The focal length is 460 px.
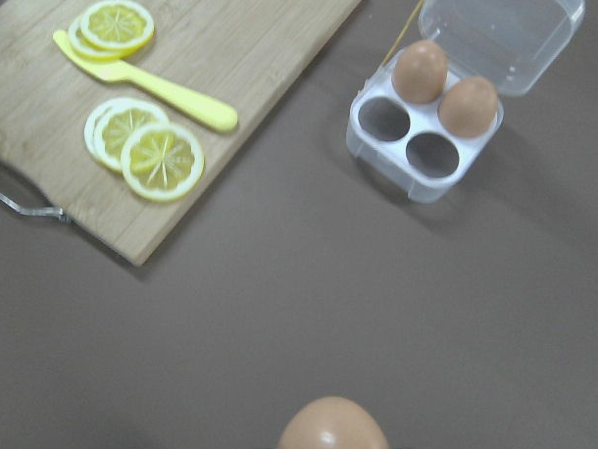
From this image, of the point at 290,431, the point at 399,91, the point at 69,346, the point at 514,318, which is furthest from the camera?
the point at 399,91

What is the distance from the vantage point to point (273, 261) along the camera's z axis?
13.62 inches

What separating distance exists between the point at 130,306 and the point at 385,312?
7.26 inches

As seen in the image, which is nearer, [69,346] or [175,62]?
[69,346]

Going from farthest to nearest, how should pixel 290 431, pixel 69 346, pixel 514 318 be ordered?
pixel 514 318
pixel 69 346
pixel 290 431

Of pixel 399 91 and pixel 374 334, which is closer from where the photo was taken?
pixel 374 334

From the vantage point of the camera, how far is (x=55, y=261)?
33.3 cm

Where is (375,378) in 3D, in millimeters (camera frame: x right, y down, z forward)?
(54, 108, 319)

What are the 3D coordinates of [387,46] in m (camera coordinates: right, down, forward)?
(0.083, -0.167, 0.429)

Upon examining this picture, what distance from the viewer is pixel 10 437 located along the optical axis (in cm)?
28.9

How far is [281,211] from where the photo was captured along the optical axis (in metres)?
0.361

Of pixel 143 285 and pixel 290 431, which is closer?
pixel 290 431

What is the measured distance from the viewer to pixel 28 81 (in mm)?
373

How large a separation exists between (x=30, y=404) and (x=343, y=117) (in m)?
0.317

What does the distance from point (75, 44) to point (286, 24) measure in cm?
17.8

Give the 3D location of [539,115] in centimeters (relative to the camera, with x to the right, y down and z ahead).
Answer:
(21.8, -9.9, 41.2)

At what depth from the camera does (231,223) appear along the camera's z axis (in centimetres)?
35.5

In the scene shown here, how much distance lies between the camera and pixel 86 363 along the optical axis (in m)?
0.309

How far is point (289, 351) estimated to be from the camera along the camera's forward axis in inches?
12.69

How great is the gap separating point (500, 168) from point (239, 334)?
0.842 feet

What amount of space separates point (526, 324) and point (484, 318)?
0.107ft

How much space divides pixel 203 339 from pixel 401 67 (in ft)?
0.838

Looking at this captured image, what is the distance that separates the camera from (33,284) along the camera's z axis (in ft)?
1.069
